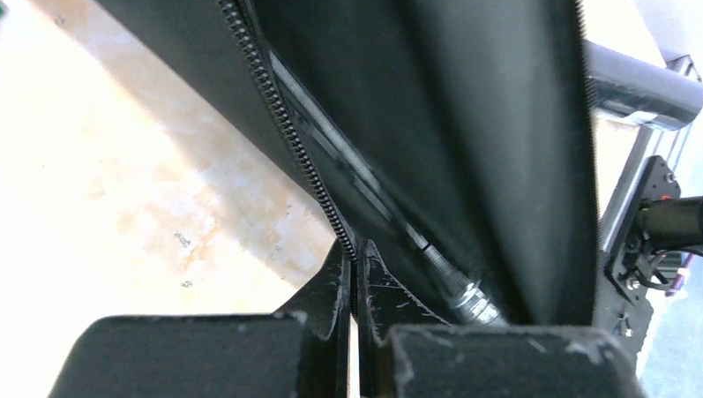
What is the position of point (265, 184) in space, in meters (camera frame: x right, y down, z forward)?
(-0.056, -0.009, 0.250)

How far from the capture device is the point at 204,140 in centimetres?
23.4

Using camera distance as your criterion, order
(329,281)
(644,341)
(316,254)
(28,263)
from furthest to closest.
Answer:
1. (644,341)
2. (316,254)
3. (28,263)
4. (329,281)

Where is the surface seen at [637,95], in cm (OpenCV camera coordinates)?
(28.3, -10.2, 37.0)

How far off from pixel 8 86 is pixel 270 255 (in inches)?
6.37

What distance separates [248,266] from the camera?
0.239 meters

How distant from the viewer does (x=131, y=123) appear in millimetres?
217

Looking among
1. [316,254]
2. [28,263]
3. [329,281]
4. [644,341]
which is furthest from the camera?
[644,341]

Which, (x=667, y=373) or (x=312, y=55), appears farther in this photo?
(x=667, y=373)

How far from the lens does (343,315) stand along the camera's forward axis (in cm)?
8.1

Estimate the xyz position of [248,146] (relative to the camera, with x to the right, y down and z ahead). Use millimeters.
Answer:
(-66, -34, 246)

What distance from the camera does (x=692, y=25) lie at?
0.541 m

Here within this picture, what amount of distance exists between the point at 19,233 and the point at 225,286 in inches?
4.10

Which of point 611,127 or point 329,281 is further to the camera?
point 611,127

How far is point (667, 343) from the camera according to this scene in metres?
0.460

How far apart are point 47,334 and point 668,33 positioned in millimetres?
799

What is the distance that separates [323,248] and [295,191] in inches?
1.72

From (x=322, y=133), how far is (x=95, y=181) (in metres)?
0.125

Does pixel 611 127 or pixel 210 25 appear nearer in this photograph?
pixel 210 25

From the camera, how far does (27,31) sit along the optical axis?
198mm

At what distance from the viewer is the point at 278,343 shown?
33 mm

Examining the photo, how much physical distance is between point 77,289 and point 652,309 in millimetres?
569

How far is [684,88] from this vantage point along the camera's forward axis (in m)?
0.393
